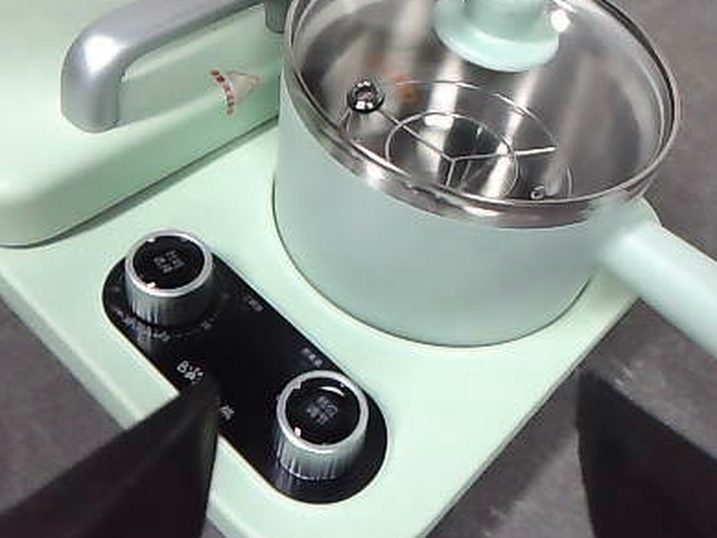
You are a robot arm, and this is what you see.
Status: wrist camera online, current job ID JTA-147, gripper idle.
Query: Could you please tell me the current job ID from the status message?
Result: JTA-147
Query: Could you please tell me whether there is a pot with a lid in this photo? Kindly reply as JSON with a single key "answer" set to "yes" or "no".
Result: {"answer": "yes"}
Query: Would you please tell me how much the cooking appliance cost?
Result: Sorry, the photo can't show that.
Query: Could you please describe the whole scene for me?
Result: A pale green cooking appliance stands on a grey surface, with a matching pot resting on its flat base under a clear lid. Two silver-rimmed black knobs sit on a black control panel at the front, and a silver handle is visible at the upper left. Dark gripper fingers reach in from the bottom edge of the photo.
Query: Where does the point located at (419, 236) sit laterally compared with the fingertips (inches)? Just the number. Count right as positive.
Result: 0.3
